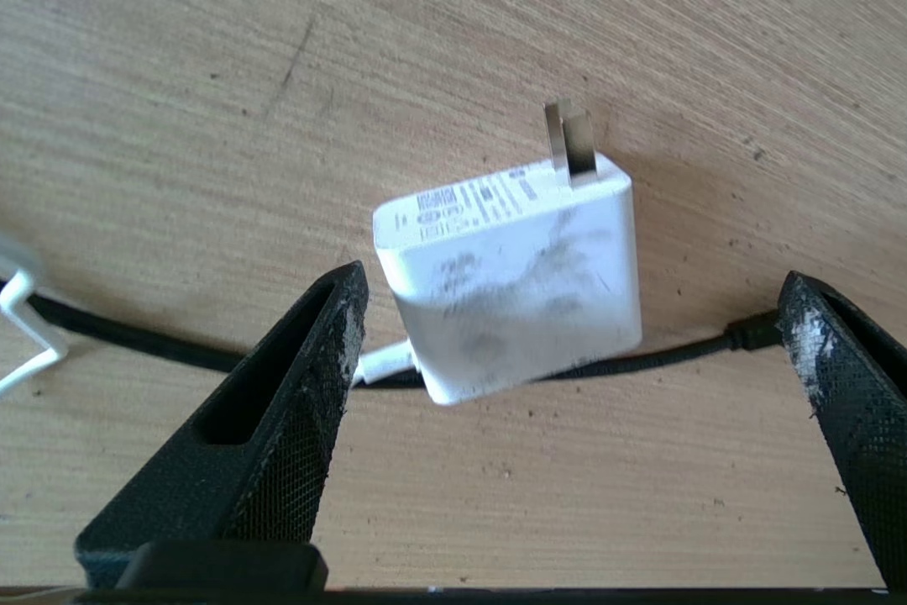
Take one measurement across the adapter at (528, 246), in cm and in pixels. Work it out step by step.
Physical size ≈ 5.5 cm
Edge pixels: (391, 288), (633, 215)
Size in the image = √((633 − 391)² + (288 − 215)²) = 253 px
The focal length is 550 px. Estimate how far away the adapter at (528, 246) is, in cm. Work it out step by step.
Distance = focal length × physical size / size in the image = 550 × 5.5 / 253 = 12.0 cm
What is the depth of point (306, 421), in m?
0.091
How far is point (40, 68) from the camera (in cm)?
11.5
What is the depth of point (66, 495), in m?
0.165
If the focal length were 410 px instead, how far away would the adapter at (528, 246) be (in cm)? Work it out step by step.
Distance = focal length × physical size / size in the image = 410 × 5.5 / 253 = 8.9 cm
